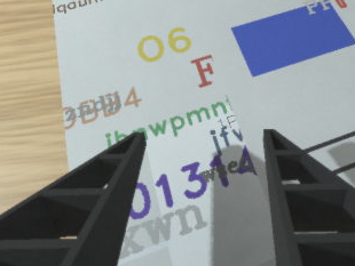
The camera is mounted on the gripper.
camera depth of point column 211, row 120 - 0.124 m
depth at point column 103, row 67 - 0.142 m
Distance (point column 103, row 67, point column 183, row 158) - 0.056 m
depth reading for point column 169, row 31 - 0.142 m
